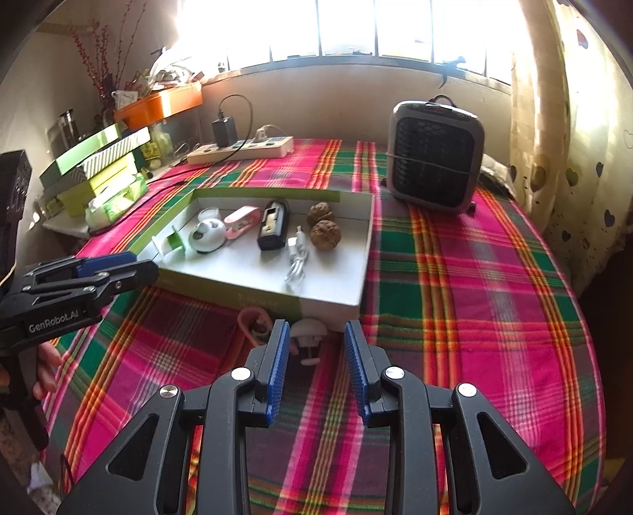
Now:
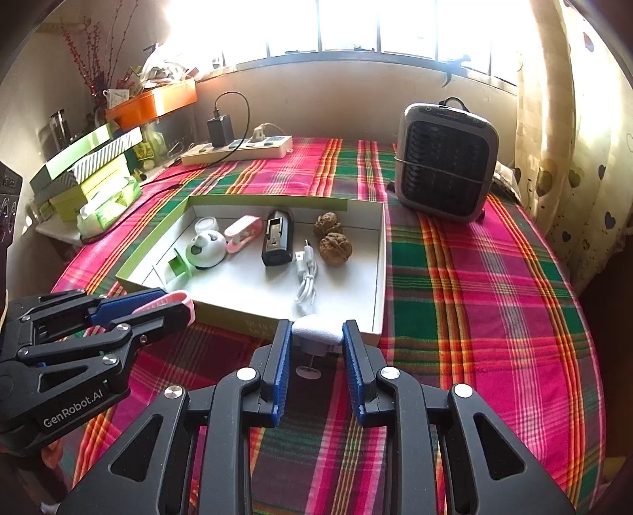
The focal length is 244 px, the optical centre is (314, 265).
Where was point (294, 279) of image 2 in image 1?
[286, 262]
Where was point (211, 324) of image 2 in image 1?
[207, 301]
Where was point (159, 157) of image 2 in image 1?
[166, 157]
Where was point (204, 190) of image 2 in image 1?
[208, 186]
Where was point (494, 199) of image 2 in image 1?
[488, 194]
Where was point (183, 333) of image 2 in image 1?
[181, 310]
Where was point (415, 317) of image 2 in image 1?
[400, 297]
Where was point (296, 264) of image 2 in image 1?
[288, 249]
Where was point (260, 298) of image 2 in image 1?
[254, 279]
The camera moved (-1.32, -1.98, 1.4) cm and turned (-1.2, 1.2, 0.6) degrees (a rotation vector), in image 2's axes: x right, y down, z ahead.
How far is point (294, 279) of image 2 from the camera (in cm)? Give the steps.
Same point in image 1: (286, 262)
Lens distortion: small
Corrected for the turn = (286, 262) rotated by (1.2, -1.2, -0.6) degrees = (281, 257)
Shift in y = 257 - 279 = -22 px
Pixels from centre = 257 - 265 = -8 px
Depth = (focal length × move down - pixels from centre × move ahead) / shift = (244 × (-1.98) - (-8) × 1.4) / (-22) = (-483.12 - (-11.2)) / (-22) = -471.92 / (-22) = 21.5 cm
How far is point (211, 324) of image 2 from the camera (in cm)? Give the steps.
Same point in image 1: (207, 301)
Lens distortion: too large to triangulate
Estimated depth ≈ 17.7 cm
